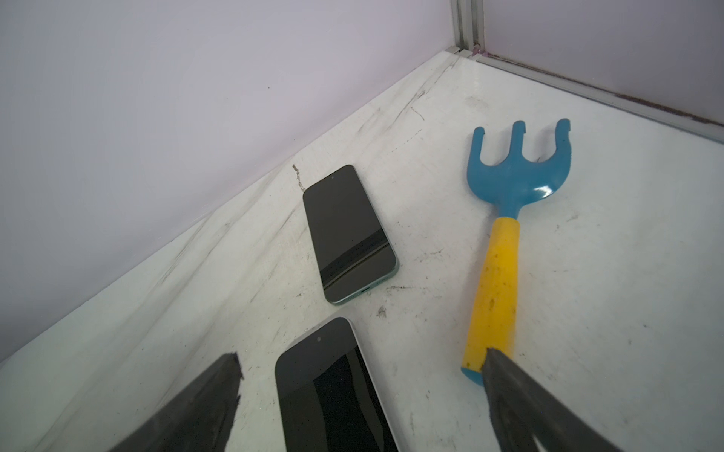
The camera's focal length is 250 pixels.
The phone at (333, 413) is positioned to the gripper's left.
